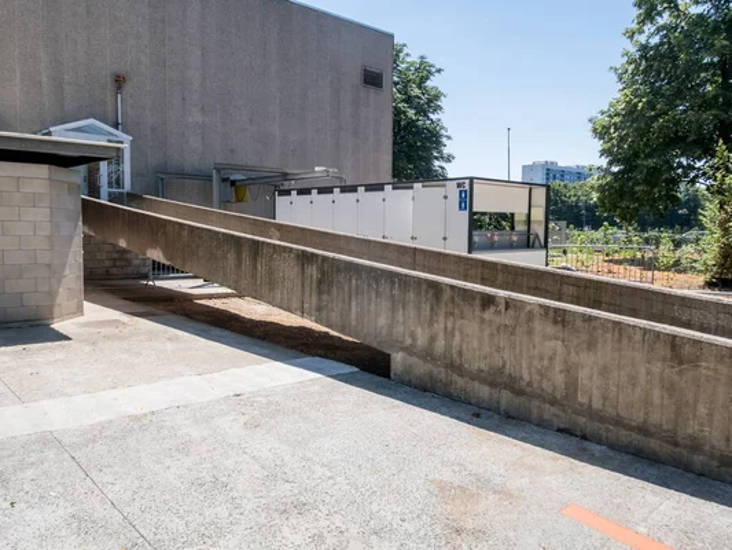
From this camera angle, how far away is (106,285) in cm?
1482

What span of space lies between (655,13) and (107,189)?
2501 cm

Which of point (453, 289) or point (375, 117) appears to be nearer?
point (453, 289)

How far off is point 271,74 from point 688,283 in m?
16.9

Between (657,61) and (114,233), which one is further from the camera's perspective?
(657,61)

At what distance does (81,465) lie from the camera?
4.02m

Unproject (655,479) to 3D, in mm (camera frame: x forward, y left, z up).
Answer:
(4221, -2202, -1550)

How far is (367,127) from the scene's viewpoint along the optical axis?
24.7m

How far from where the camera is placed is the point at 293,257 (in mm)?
7916

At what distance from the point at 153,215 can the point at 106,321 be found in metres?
2.14

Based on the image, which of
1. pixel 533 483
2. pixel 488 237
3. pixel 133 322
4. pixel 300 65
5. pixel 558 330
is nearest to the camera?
pixel 533 483

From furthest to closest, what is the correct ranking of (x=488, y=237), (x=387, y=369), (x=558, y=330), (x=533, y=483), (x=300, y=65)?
1. (x=300, y=65)
2. (x=488, y=237)
3. (x=387, y=369)
4. (x=558, y=330)
5. (x=533, y=483)

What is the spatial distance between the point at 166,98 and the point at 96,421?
600 inches

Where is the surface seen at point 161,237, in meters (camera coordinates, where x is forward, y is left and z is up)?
(10.13, 3.75, 0.69)

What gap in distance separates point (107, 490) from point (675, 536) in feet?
11.9

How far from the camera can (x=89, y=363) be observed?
270 inches

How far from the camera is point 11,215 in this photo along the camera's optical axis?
846cm

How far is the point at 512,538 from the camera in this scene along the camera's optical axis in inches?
131

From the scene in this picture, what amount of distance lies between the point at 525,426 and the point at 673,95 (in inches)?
974

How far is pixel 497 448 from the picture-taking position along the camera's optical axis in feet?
15.4

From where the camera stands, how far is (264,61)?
20.6 meters

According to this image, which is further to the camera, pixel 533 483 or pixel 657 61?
pixel 657 61

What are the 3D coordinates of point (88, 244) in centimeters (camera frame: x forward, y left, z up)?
(1555, 782, 87)
